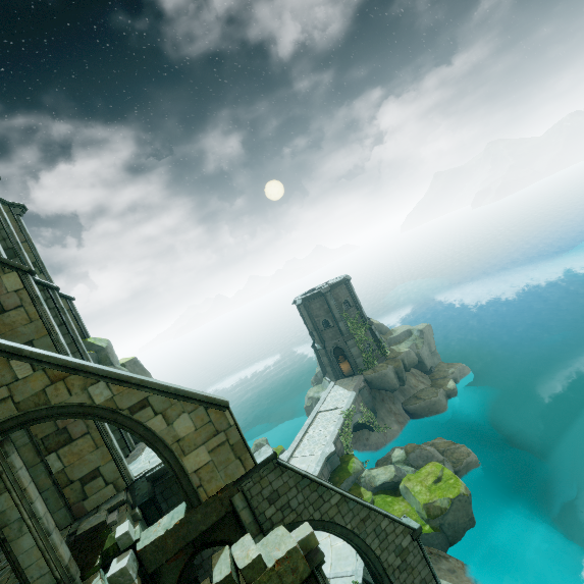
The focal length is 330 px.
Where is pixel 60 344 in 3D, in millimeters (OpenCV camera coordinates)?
(-8931, 2069, 12425)

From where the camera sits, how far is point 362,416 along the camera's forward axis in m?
29.8

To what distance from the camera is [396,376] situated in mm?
33502

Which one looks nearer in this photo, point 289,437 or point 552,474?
point 552,474

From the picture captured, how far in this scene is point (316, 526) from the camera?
37.0ft

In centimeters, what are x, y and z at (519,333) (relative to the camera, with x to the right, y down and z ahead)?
(3758, 703, 5470)

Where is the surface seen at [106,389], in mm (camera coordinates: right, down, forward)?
(-5285, 2803, 9195)

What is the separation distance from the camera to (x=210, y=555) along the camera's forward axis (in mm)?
13697

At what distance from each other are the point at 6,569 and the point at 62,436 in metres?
4.08

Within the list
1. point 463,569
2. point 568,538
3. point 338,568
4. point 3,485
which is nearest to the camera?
point 3,485

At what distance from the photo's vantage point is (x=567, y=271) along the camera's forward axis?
60.6 m

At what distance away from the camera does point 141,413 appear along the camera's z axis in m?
9.48

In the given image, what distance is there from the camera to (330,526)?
1149 centimetres

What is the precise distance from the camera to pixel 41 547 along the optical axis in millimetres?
8039

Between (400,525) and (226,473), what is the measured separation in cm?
737

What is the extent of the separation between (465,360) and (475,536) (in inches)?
1609

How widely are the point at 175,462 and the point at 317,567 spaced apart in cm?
491

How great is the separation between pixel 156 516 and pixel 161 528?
4107 mm

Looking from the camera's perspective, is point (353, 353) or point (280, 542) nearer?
point (280, 542)

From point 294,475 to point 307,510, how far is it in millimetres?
1270

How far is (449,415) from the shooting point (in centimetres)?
3093

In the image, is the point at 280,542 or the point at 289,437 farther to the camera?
the point at 289,437

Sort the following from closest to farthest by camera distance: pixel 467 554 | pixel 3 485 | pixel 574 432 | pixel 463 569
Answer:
pixel 3 485
pixel 463 569
pixel 467 554
pixel 574 432
